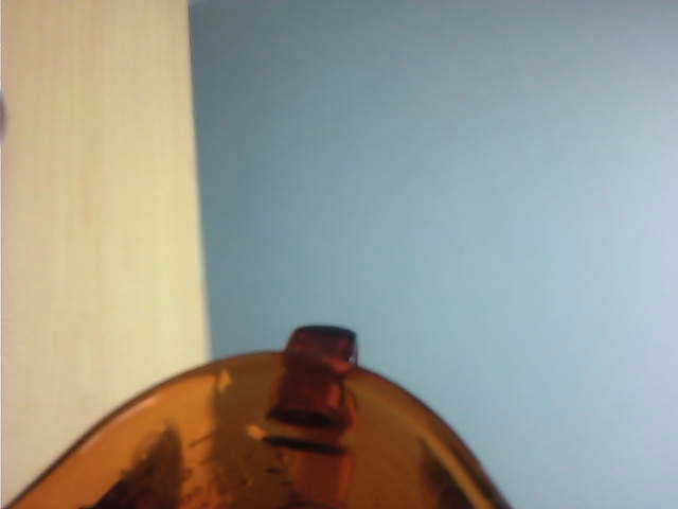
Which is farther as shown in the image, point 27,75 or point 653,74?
point 653,74

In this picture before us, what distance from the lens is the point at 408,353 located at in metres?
0.618

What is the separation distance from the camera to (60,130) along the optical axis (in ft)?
1.411

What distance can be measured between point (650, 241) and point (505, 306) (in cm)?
19.8

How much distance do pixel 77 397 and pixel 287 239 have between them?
1.075 feet

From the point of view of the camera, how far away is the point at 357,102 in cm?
68.0

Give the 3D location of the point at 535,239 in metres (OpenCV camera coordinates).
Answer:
(0.246, -0.018, 0.624)

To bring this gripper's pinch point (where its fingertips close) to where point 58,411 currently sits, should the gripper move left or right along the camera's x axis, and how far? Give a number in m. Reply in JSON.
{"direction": "left", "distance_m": 0.207}

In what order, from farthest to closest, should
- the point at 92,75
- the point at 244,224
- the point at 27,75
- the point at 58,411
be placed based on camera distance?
the point at 244,224 → the point at 92,75 → the point at 27,75 → the point at 58,411

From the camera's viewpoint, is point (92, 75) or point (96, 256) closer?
point (96, 256)

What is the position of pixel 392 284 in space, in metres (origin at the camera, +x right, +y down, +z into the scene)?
(0.063, 0.042, 0.634)

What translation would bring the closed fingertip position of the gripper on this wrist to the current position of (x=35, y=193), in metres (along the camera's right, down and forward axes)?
(-0.240, -0.085, 0.293)

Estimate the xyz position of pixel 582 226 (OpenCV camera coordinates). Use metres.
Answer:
(0.304, -0.034, 0.621)

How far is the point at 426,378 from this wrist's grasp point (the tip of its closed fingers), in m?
0.540

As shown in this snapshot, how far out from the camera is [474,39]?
2.234ft

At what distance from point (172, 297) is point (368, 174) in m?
0.300

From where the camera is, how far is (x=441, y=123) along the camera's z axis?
662 millimetres

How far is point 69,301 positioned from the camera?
399 mm

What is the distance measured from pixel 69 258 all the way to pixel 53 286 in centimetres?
3.2

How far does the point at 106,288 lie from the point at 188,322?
131 mm

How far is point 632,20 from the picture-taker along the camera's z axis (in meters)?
0.661

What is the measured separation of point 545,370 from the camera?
59.8 cm

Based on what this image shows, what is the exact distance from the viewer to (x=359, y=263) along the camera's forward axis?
2.106ft

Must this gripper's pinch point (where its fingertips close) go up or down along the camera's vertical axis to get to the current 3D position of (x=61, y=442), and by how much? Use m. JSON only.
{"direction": "down", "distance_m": 0.105}

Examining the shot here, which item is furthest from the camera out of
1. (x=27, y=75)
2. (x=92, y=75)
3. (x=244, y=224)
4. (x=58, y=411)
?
(x=244, y=224)

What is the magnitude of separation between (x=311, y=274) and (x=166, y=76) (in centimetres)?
32.0

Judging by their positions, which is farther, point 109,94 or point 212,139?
point 212,139
